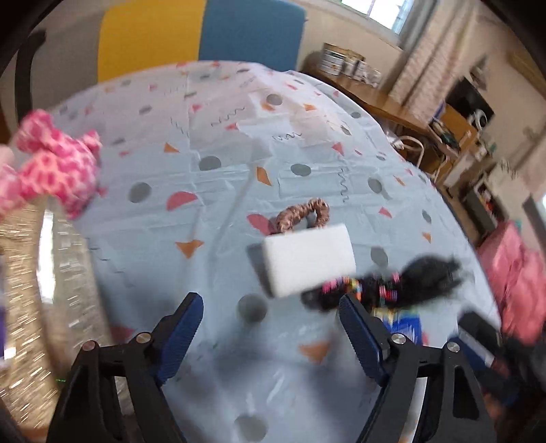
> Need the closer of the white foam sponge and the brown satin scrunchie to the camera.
the white foam sponge
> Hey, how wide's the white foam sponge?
Close to 5.7 cm.
